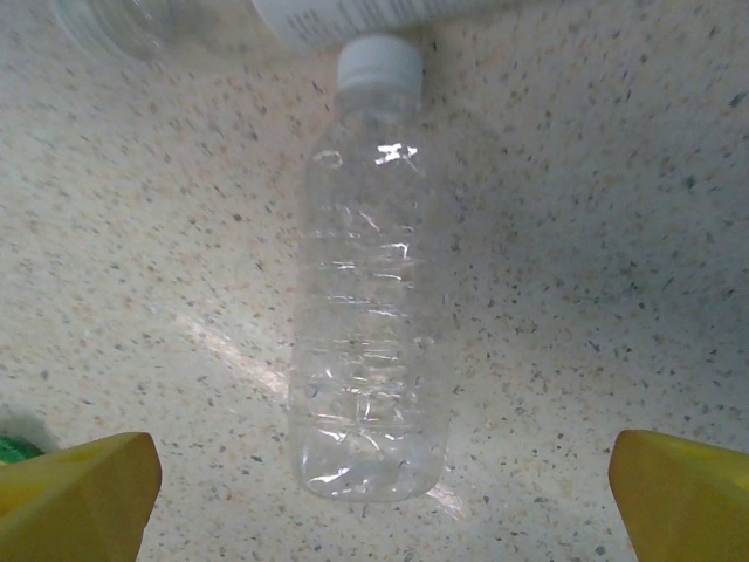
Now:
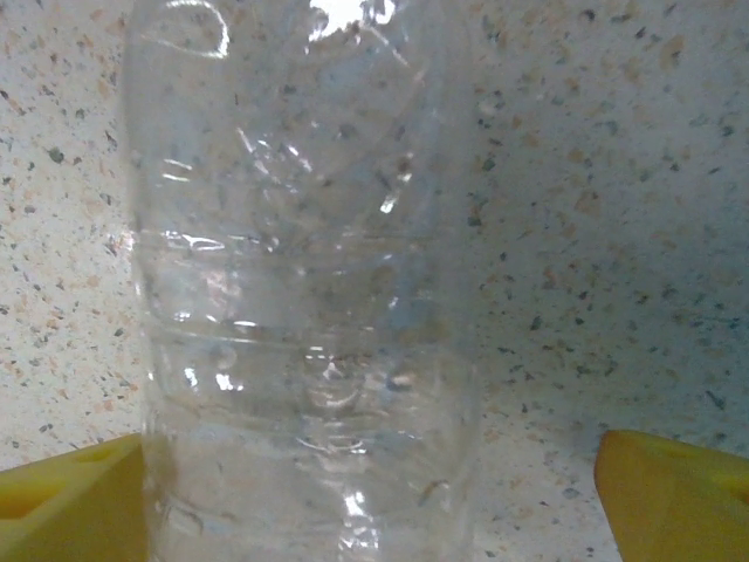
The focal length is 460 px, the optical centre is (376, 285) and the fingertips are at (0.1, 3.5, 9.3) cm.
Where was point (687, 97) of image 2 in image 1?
[555, 186]
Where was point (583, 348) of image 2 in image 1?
[517, 316]
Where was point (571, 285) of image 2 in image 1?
[508, 281]
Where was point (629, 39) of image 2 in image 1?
[524, 161]
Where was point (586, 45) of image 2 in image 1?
[504, 164]
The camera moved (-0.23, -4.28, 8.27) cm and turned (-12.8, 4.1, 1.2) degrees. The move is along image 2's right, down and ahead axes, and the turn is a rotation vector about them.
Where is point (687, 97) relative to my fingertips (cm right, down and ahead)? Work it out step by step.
Match in image 1: (555, 186)
Lens distortion: small
Without the rotation = (555, 186) rotated by (12.8, -4.1, -1.2) degrees = (527, 72)
Shift in x = 527 - 687 = -160 px
Pixels from centre = 527 - 376 = 151 px
Depth = (focal length * move right - pixels from centre * move ahead) / shift = (460 * (-0.23) - 151 * 8.27) / (-160) = (-105.8 - 1248.77) / (-160) = -1354.57 / (-160) = 8.5 cm
Right of the camera = (x - centre x) * depth / focal length = (687 - 376) * 8.5 / 460 = 5.7 cm
Down from the camera = (y - centre y) * depth / focal length = (97 - 285) * 8.5 / 460 = -3.5 cm
From the fingertips = (right, down, depth) - fingertips = (5.7, -3.5, 8.5) - (0.1, 3.5, 9.3) = (5.6, -7.0, -0.8) cm
Between the fingers? no
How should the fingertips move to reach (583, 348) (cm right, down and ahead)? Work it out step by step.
Match in image 1: (517, 316)
Lens distortion: small
Without the rotation = (517, 316) rotated by (12.8, -4.1, -1.2) degrees = (482, 210)
Shift in y = 210 - 348 = -138 px
Pixels from centre = 210 - 285 = -75 px
Depth = (focal length * move down - pixels from centre * move ahead) / shift = (460 * (-4.28) - (-75) * 8.27) / (-138) = (-1968.8 - (-620.25)) / (-138) = -1348.55 / (-138) = 9.8 cm
Right of the camera = (x - centre x) * depth / focal length = (583 - 376) * 9.8 / 460 = 4.4 cm
Down from the camera = (y - centre y) * depth / focal length = (348 - 285) * 9.8 / 460 = 1.3 cm
From the fingertips = (right, down, depth) - fingertips = (4.4, 1.3, 9.8) - (0.1, 3.5, 9.3) = (4.3, -2.2, 0.5) cm
Between the fingers? maybe
